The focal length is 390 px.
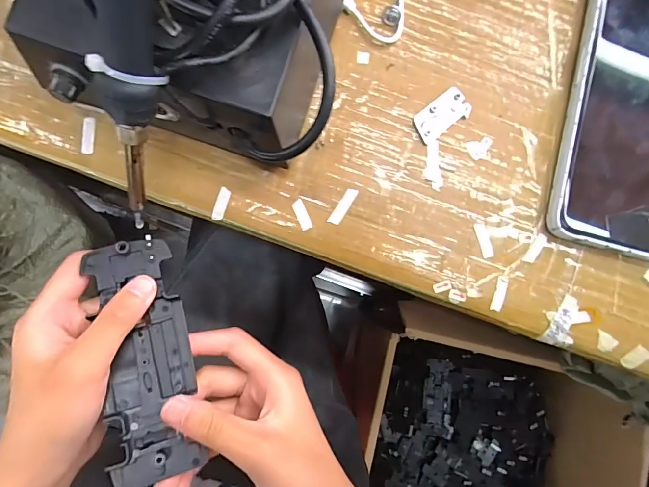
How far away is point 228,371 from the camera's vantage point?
23.8 centimetres

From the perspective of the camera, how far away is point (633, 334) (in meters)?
0.229

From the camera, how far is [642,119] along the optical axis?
226mm

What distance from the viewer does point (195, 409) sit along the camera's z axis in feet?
0.664

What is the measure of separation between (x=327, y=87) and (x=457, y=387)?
0.676 m

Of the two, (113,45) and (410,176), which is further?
(410,176)

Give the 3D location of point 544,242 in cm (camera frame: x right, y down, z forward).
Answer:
(12.8, -0.1, 22.9)

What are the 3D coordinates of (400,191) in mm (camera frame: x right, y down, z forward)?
(44, -30, 226)

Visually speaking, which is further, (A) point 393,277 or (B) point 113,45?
(A) point 393,277

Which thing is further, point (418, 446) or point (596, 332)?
point (418, 446)

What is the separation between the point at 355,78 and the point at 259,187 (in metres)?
0.085

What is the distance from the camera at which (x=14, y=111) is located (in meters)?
0.217

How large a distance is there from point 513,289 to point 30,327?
25.9 centimetres

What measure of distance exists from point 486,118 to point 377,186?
0.253 feet

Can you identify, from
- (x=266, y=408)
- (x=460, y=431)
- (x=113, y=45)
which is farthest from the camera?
(x=460, y=431)

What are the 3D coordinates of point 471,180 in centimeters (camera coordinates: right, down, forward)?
(8.5, -3.7, 22.8)

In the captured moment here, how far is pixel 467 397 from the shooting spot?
0.703 meters

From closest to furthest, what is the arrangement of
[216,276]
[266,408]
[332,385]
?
[266,408]
[216,276]
[332,385]

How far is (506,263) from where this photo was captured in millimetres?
228

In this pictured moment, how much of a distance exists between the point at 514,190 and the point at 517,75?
2.75 inches

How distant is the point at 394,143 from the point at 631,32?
153mm

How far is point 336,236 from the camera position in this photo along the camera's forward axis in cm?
22.5

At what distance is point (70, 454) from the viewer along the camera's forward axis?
0.661 feet
